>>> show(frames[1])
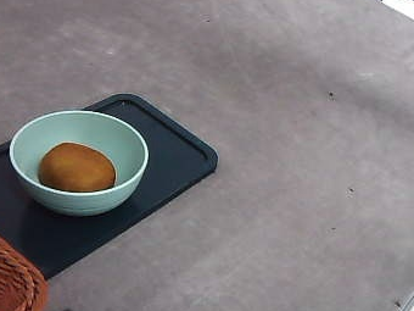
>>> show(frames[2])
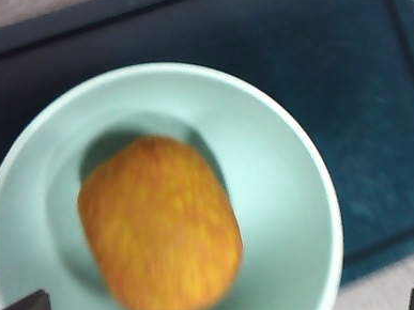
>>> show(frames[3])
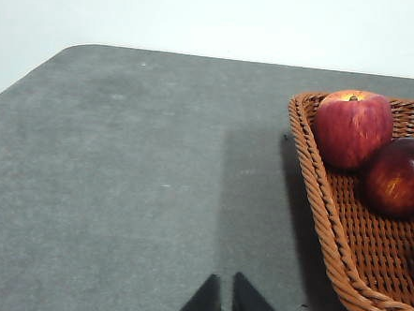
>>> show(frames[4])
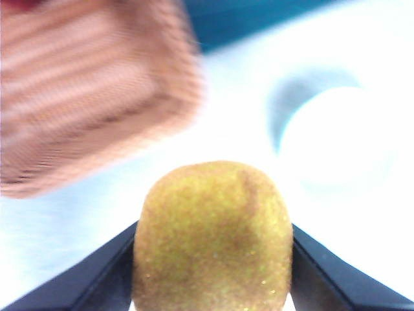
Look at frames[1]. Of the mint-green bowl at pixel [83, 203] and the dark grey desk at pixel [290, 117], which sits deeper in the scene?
the dark grey desk
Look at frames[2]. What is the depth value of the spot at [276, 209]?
7.9 inches
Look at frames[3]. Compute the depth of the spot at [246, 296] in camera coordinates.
4.0 inches
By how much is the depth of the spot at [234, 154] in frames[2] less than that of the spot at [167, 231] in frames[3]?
4.6 inches
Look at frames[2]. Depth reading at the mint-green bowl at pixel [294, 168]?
7.4 inches
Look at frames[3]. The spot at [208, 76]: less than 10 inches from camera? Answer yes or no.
no
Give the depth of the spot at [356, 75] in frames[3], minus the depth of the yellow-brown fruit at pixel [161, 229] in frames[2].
20.8 inches
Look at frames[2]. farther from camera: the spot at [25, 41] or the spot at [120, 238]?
the spot at [25, 41]
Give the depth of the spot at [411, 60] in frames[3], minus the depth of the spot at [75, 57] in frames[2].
18.8 inches
